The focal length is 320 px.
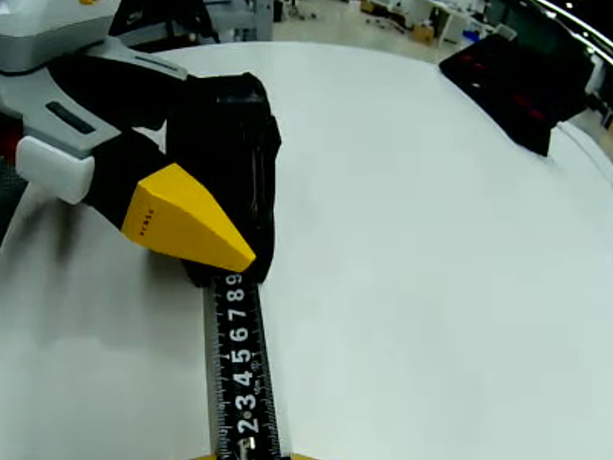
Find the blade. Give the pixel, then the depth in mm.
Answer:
(242, 373), 113 mm

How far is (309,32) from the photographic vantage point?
270.5 centimetres

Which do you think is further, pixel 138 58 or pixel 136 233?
pixel 138 58

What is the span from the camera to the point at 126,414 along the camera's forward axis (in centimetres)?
10.8

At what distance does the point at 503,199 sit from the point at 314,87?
0.661 feet

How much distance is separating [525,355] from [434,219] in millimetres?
105

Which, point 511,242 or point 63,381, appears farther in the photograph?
point 511,242

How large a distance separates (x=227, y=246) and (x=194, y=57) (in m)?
0.39

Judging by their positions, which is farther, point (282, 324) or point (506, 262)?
point (506, 262)

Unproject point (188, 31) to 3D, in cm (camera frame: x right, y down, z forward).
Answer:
(-33.6, -66.7, 86.1)

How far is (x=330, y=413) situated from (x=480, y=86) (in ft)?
1.63

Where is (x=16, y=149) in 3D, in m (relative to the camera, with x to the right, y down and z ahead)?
(-0.107, -0.039, 0.085)

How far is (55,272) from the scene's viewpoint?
0.15m

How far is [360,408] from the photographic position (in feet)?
0.42

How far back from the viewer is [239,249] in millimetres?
118

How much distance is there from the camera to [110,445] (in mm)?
98

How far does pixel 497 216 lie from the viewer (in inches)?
8.75

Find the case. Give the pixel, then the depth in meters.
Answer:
[223,161], 0.132 meters

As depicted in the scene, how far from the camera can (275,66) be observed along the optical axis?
1.166 ft
